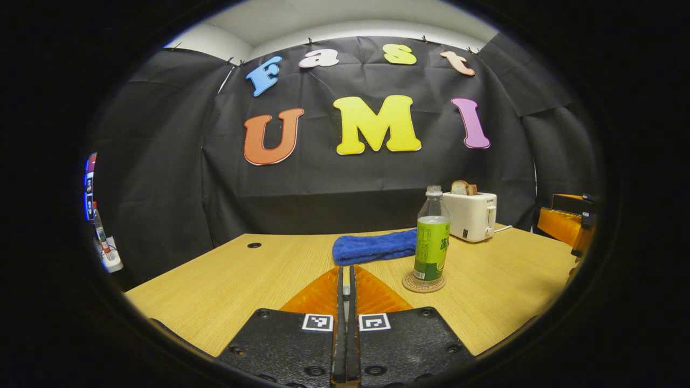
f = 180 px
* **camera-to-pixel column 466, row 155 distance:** 56cm
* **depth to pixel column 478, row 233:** 37cm
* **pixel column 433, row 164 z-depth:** 59cm
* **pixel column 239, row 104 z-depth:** 64cm
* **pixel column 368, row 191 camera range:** 61cm
